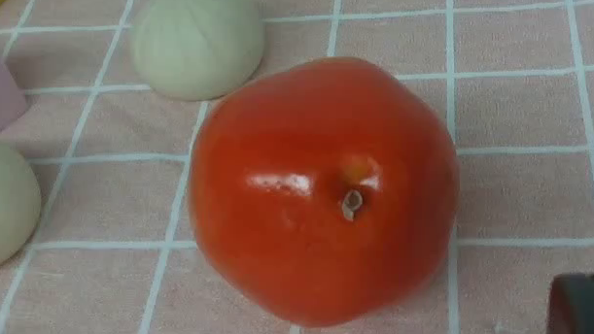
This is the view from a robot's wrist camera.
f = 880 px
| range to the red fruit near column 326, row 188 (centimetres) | 21.6 |
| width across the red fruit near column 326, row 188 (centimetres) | 7.6 |
